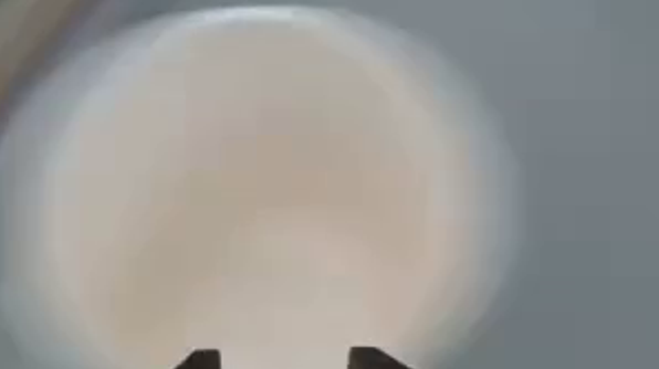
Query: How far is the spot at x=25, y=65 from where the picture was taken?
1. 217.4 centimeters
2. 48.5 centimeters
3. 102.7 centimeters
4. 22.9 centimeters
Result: 4
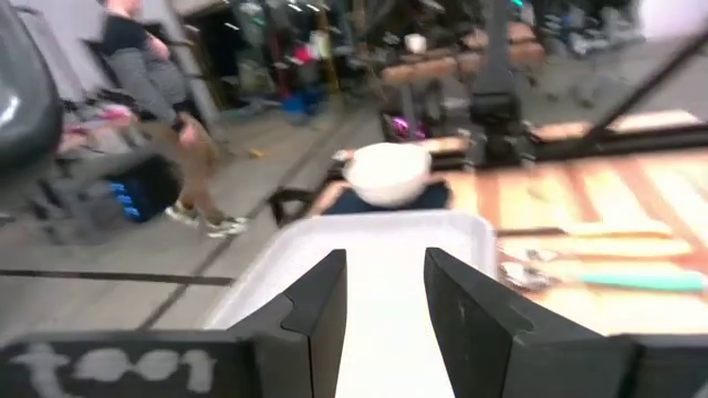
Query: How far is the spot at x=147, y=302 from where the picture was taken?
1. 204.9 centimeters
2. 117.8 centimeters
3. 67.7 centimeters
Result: 1
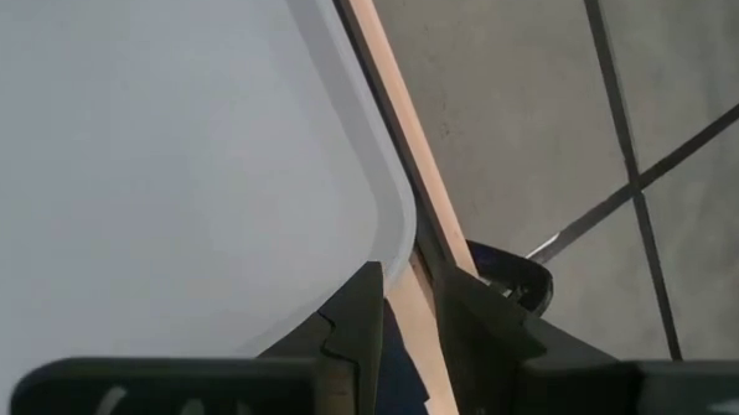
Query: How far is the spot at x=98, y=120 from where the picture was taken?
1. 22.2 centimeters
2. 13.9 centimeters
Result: 1
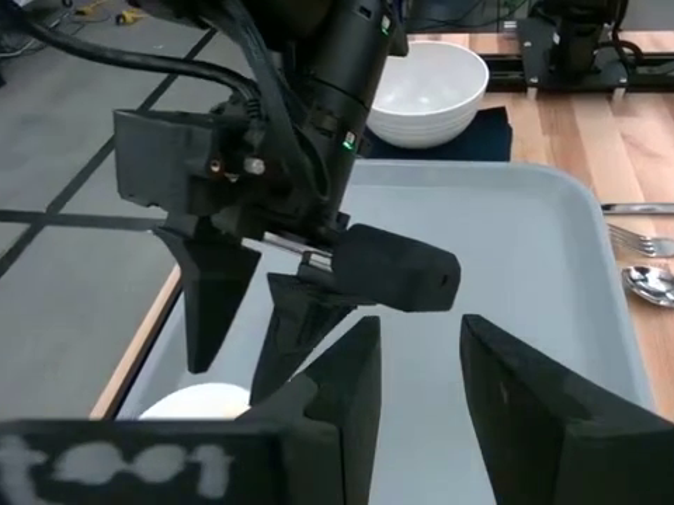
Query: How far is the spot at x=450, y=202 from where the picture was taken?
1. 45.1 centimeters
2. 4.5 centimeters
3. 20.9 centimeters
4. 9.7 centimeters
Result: 1
